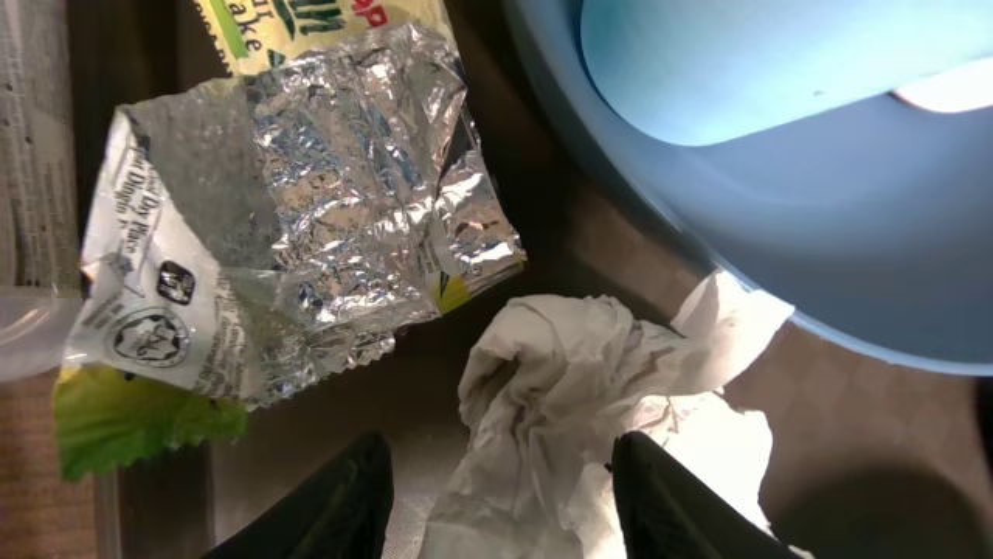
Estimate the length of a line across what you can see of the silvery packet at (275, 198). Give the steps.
Actual size ≈ 7.7 cm
Opposite edges: (81, 263), (474, 132)
Size in pixels = √((474 − 81)² + (263 − 132)²) = 414 px
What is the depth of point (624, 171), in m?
0.082
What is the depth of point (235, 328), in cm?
7.1
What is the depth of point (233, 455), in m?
0.112
